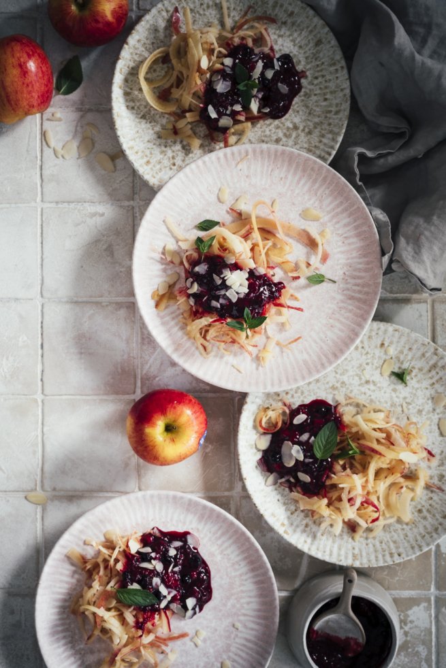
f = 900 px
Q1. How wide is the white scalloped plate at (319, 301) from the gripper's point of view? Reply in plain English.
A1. The breadth of the white scalloped plate at (319, 301) is about 9 in.

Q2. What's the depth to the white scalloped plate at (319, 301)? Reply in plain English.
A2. Along the camera's viewing axis, the white scalloped plate at (319, 301) is 34 in out.

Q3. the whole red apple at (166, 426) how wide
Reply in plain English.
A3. Measured across, the whole red apple at (166, 426) comes to 3 in.

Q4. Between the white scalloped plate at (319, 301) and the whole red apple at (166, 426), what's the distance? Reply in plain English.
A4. The direct distance between the white scalloped plate at (319, 301) and the whole red apple at (166, 426) works out to 7 in.

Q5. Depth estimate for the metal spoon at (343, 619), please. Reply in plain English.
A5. From where the picture was taken, the metal spoon at (343, 619) is about 33 in away.

